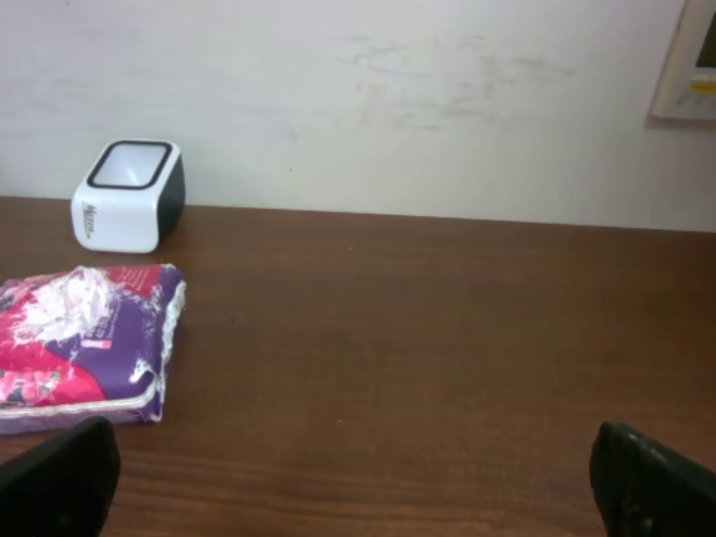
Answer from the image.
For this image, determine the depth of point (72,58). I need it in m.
around 0.553 m

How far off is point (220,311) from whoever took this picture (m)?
around 0.427 m

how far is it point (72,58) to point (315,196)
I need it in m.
around 0.324 m

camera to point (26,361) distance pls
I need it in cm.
around 28.0 cm

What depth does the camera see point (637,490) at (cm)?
around 8.0 cm

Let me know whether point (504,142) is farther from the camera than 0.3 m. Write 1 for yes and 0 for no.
1

